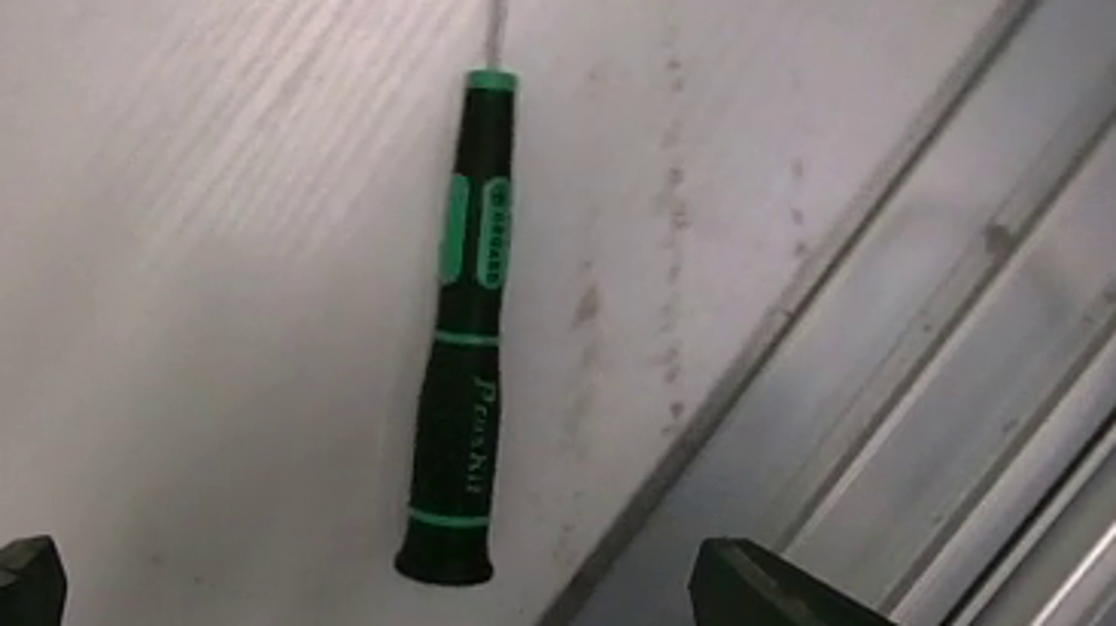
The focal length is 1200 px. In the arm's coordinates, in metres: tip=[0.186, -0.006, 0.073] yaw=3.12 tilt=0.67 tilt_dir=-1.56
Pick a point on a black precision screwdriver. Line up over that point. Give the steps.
Black precision screwdriver: pixel (454, 460)
Where the gripper would land: (392, 418)
Offset right in the picture ≈ 0.012 m
Offset up in the picture ≈ -0.007 m
Picture right, in the arm's axes = (cos(yaw), sin(yaw)) = (cos(3.12), sin(3.12)) = (-1.000, 0.022)
Picture up, in the arm's axes = (-sin(yaw), cos(yaw)) = (-0.022, -1.000)
Move = offset right × picture right + offset up × picture up = 0.012 × (-1.000, 0.022) + (-0.007) × (-0.022, -1.000) = (-0.012, 0.007) m
New position = tip + move = (0.186, -0.006) + (-0.012, 0.007) = (0.174, 0.001) m
Distance to move = √((-0.012)² + 0.007²) = 0.014 m
Lined up to begin with (within 0.02 m)? 0.014 < 0.02, so yes
